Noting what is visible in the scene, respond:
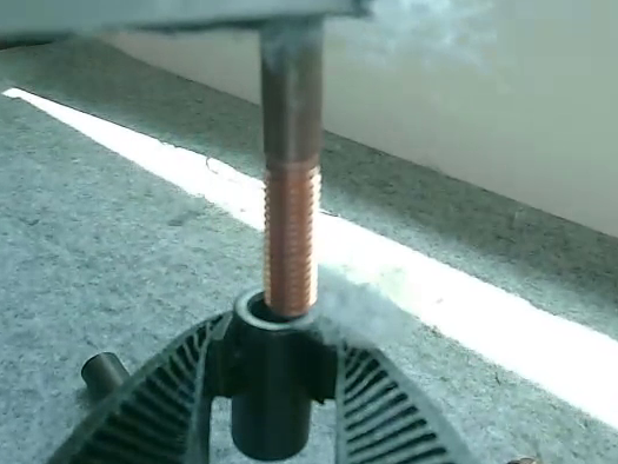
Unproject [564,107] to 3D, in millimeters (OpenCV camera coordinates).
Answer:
(199, -97, 417)

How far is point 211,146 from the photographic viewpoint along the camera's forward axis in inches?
19.04

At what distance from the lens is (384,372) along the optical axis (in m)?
0.101

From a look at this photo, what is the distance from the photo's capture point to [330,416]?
25.3 centimetres

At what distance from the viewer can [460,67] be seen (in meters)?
0.448

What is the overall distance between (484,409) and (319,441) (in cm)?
8.9

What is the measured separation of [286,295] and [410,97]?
16.16 inches

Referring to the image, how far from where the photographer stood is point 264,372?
111 mm

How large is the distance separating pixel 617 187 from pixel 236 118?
0.350 meters

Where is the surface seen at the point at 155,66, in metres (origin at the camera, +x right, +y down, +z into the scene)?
(-0.188, -0.203, 0.650)

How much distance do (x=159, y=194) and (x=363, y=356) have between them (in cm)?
33.1

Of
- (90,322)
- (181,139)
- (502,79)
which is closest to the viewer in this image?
(90,322)

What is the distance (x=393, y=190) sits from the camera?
0.455 meters

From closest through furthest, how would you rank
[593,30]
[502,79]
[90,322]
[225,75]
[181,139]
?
[90,322] → [593,30] → [502,79] → [181,139] → [225,75]

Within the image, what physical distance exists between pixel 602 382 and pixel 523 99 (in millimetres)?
233

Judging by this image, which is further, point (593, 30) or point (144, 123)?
point (144, 123)

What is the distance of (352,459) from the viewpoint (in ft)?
0.272

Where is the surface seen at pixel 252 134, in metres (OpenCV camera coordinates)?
(-0.055, -0.095, 0.516)

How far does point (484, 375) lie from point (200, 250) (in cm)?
19.1

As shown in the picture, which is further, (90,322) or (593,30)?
(593,30)

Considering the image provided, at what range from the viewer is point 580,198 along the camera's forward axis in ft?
1.430

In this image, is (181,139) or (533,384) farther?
(181,139)

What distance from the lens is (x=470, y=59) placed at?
0.441m
